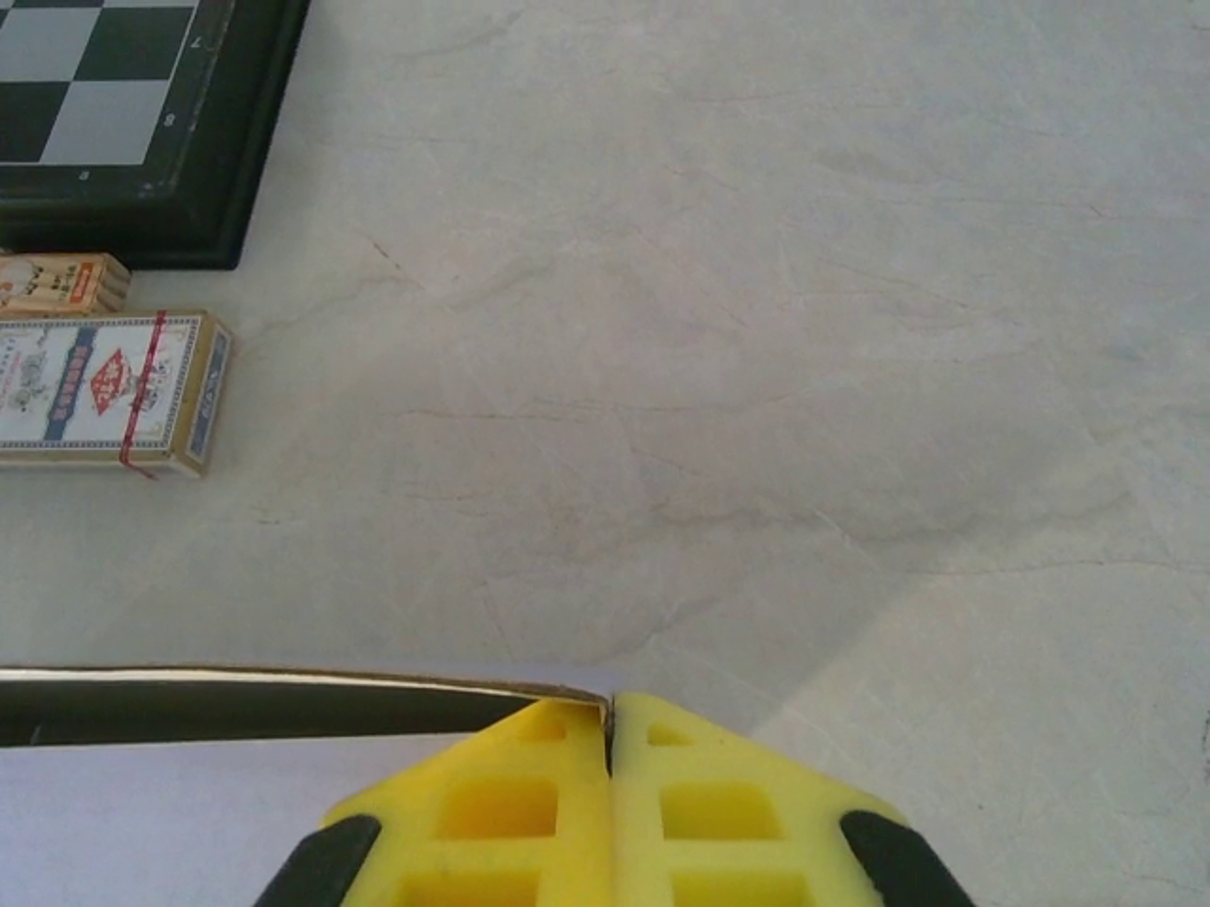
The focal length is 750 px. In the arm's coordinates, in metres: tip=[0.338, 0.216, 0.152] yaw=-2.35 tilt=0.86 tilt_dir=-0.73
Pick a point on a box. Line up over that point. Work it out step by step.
Box: pixel (110, 388)
Spot straight below the gripper: (631, 756)
Error right in the picture ~ -0.181 m
Error up in the picture ~ 0.121 m
Picture right, in the arm's axes = (cos(yaw), sin(yaw)) = (cos(-2.35), sin(-2.35)) = (-0.703, -0.711)
Picture up, in the arm's axes = (-sin(yaw), cos(yaw)) = (0.711, -0.703)
Move = error right * picture right + error up * picture up = -0.181 * (-0.703, -0.711) + 0.121 * (0.711, -0.703) = (0.213, 0.044) m
Target = tip + move = (0.338, 0.216) + (0.213, 0.044) = (0.551, 0.260) m
Length of the move = sqrt(0.213**2 + 0.044**2) = 0.217 m
Lined up before moving (within 0.02 m)? 0.217 >= 0.02, so no
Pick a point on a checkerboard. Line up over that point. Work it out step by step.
Checkerboard: pixel (86, 65)
Spot straight below the gripper: (631, 756)
Error right in the picture ~ -0.207 m
Error up in the picture ~ 0.251 m
Picture right, in the arm's axes = (cos(yaw), sin(yaw)) = (cos(-2.35), sin(-2.35)) = (-0.703, -0.711)
Picture up, in the arm's axes = (-sin(yaw), cos(yaw)) = (0.711, -0.703)
Move = error right * picture right + error up * picture up = -0.207 * (-0.703, -0.711) + 0.251 * (0.711, -0.703) = (0.324, -0.029) m
Target = tip + move = (0.338, 0.216) + (0.324, -0.029) = (0.662, 0.187) m
Length of the move = sqrt(0.324**2 + (-0.029)**2) = 0.325 m
Lined up before moving (within 0.02 m)? 0.325 >= 0.02, so no
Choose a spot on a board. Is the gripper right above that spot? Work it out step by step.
Board: pixel (140, 104)
Spot straight below the gripper: (631, 756)
Error right in the picture ~ -0.180 m
Error up in the picture ~ 0.228 m
Picture right, in the arm's axes = (cos(yaw), sin(yaw)) = (cos(-2.35), sin(-2.35)) = (-0.703, -0.711)
Picture up, in the arm's axes = (-sin(yaw), cos(yaw)) = (0.711, -0.703)
Move = error right * picture right + error up * picture up = -0.180 * (-0.703, -0.711) + 0.228 * (0.711, -0.703) = (0.289, -0.032) m
Target = tip + move = (0.338, 0.216) + (0.289, -0.032) = (0.627, 0.184) m
Length of the move = sqrt(0.289**2 + (-0.032)**2) = 0.291 m
Lined up (within 0.02 m)? 0.291 >= 0.02, so no
